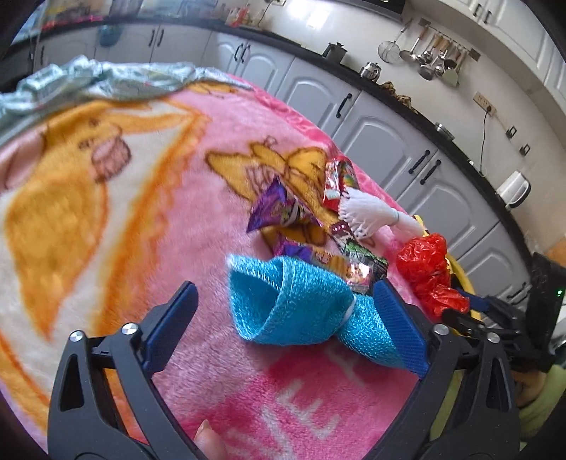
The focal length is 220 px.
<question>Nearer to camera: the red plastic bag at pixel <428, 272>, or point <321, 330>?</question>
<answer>point <321, 330></answer>
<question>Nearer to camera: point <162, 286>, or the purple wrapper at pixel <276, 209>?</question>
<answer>point <162, 286></answer>
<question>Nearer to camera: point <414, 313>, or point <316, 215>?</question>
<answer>point <414, 313></answer>
